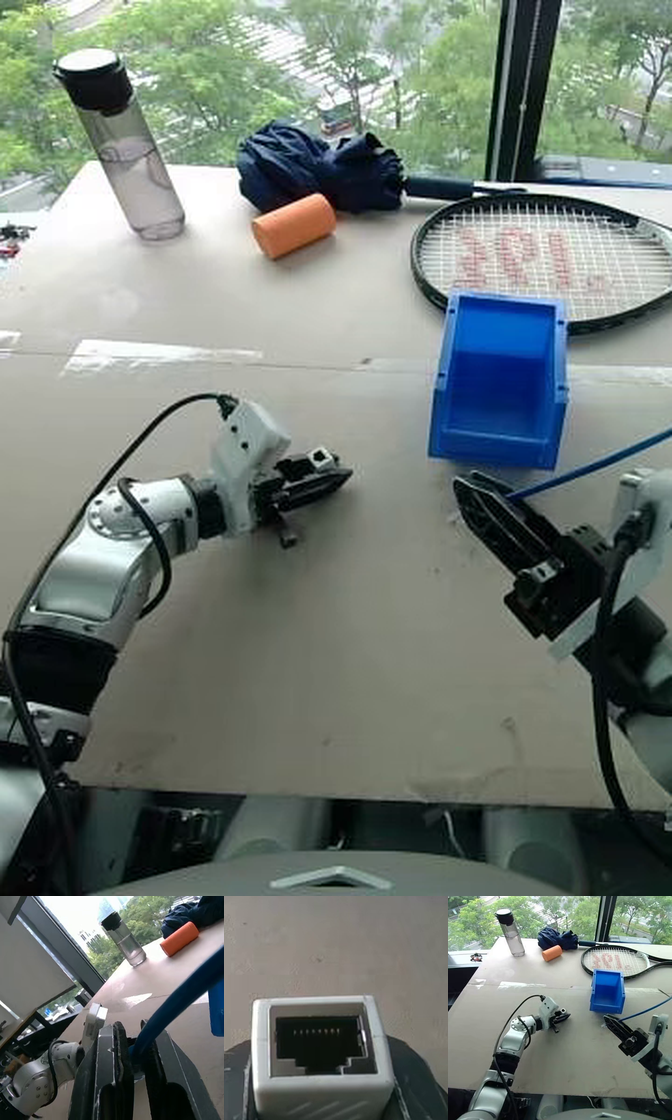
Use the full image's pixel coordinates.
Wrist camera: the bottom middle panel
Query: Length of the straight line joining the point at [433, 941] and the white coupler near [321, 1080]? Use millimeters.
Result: ~89 mm
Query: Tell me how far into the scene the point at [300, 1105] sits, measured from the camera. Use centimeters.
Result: ~6.9 cm
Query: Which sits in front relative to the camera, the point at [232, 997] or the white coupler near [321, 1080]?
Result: the white coupler near [321, 1080]
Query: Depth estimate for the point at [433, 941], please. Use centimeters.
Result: ~14.5 cm
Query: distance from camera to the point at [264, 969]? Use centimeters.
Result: ~12.7 cm
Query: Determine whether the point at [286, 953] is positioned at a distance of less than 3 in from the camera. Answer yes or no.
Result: no
